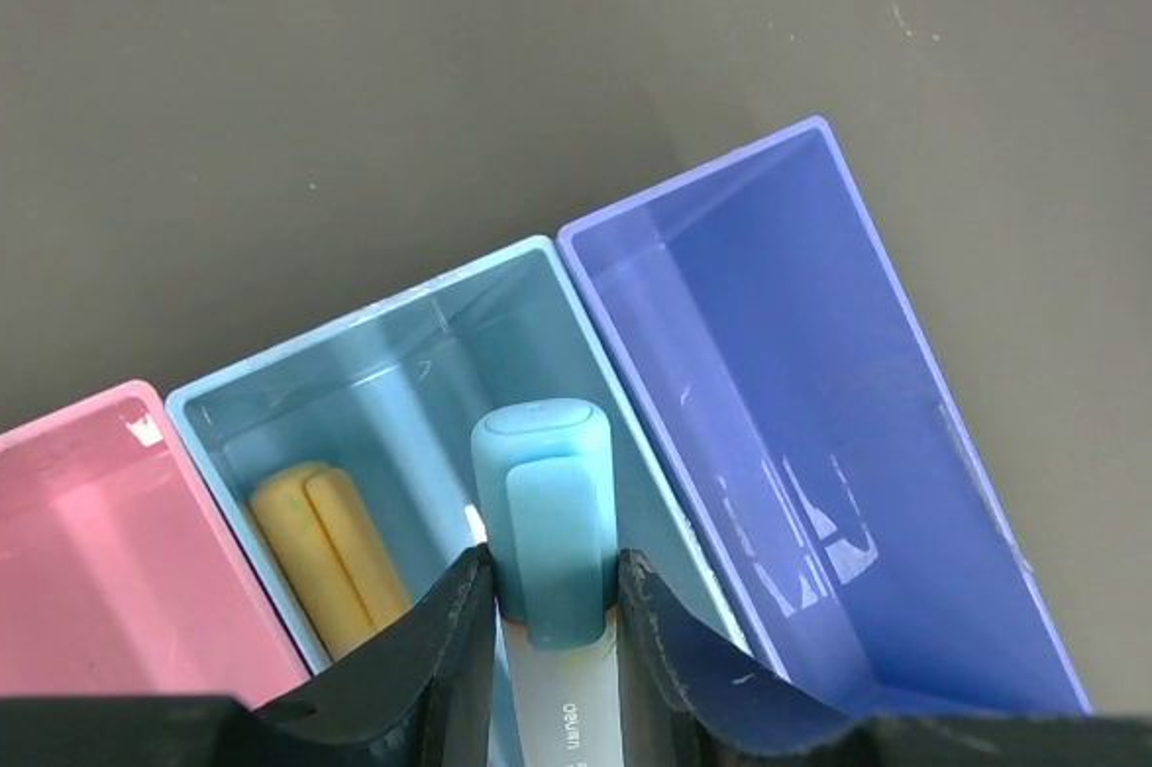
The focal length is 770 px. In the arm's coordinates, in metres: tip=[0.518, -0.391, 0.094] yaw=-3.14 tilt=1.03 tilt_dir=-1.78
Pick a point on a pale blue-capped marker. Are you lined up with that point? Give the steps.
Pale blue-capped marker: pixel (544, 469)
Spot straight below the gripper: (554, 568)
Offset right in the image ≈ -0.010 m
Offset up in the image ≈ 0.016 m
Image right, in the arm's axes = (cos(yaw), sin(yaw)) = (cos(-3.14), sin(-3.14)) = (-1.000, -0.002)
Image up, in the arm's axes = (-sin(yaw), cos(yaw)) = (0.002, -1.000)
Move = offset right * image right + offset up * image up = -0.010 * (-1.000, -0.002) + 0.016 * (0.002, -1.000) = (0.010, -0.016) m
Target = tip + move = (0.518, -0.391) + (0.010, -0.016) = (0.528, -0.407) m
Length of the move = sqrt(0.010^2 + (-0.016)^2) = 0.019 m
Lined up (within 0.02 m)? 0.019 < 0.02, so yes
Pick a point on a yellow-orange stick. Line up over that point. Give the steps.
Yellow-orange stick: pixel (328, 560)
Spot straight below the gripper: (554, 568)
Offset right in the image ≈ -0.041 m
Offset up in the image ≈ 0.002 m
Image right, in the arm's axes = (cos(yaw), sin(yaw)) = (cos(-3.14), sin(-3.14)) = (-1.000, -0.002)
Image up, in the arm's axes = (-sin(yaw), cos(yaw)) = (0.002, -1.000)
Move = offset right * image right + offset up * image up = -0.041 * (-1.000, -0.002) + 0.002 * (0.002, -1.000) = (0.041, -0.002) m
Target = tip + move = (0.518, -0.391) + (0.041, -0.002) = (0.559, -0.393) m
Length of the move = sqrt(0.041^2 + (-0.002)^2) = 0.041 m
Lined up before the move (within 0.02 m)? 0.041 >= 0.02, so no
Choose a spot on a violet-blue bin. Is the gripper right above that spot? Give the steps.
Violet-blue bin: pixel (793, 452)
Spot straight below the gripper: (554, 568)
Offset right in the image ≈ 0.091 m
Offset up in the image ≈ 0.034 m
Image right, in the arm's axes = (cos(yaw), sin(yaw)) = (cos(-3.14), sin(-3.14)) = (-1.000, -0.002)
Image up, in the arm's axes = (-sin(yaw), cos(yaw)) = (0.002, -1.000)
Move = offset right * image right + offset up * image up = 0.091 * (-1.000, -0.002) + 0.034 * (0.002, -1.000) = (-0.091, -0.034) m
Target = tip + move = (0.518, -0.391) + (-0.091, -0.034) = (0.427, -0.425) m
Length of the move = sqrt((-0.091)^2 + (-0.034)^2) = 0.097 m
Lined up (within 0.02 m)? 0.097 >= 0.02, so no
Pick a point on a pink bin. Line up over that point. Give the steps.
Pink bin: pixel (30, 567)
Spot straight below the gripper: (554, 568)
Offset right in the image ≈ -0.106 m
Offset up in the image ≈ 0.000 m
Image right, in the arm's axes = (cos(yaw), sin(yaw)) = (cos(-3.14), sin(-3.14)) = (-1.000, -0.002)
Image up, in the arm's axes = (-sin(yaw), cos(yaw)) = (0.002, -1.000)
Move = offset right * image right + offset up * image up = -0.106 * (-1.000, -0.002) + 0.000 * (0.002, -1.000) = (0.106, 0.000) m
Target = tip + move = (0.518, -0.391) + (0.106, 0.000) = (0.624, -0.391) m
Length of the move = sqrt(0.106^2 + 0.000^2) = 0.106 m
Lined up before the move (within 0.02 m)? 0.106 >= 0.02, so no
